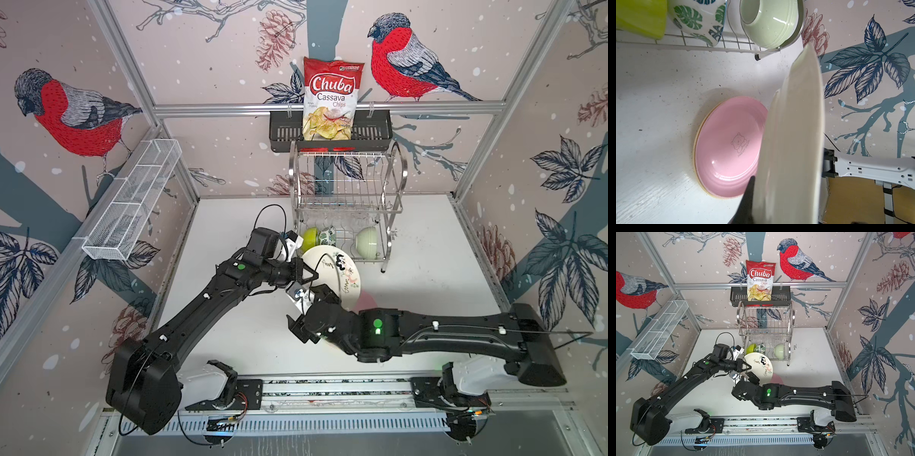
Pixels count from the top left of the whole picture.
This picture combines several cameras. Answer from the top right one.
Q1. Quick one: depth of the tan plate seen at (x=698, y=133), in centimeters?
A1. 22.4 centimeters

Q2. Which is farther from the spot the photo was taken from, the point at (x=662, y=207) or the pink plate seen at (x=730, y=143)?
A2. the pink plate seen at (x=730, y=143)

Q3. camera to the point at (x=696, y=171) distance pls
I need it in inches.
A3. 8.4 inches

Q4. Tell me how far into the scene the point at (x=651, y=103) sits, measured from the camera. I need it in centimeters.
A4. 18.9 centimeters

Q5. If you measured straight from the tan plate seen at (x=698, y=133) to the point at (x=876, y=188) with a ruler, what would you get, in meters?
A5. 1.045 meters

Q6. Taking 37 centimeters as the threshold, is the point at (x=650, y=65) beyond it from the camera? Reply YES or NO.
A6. NO

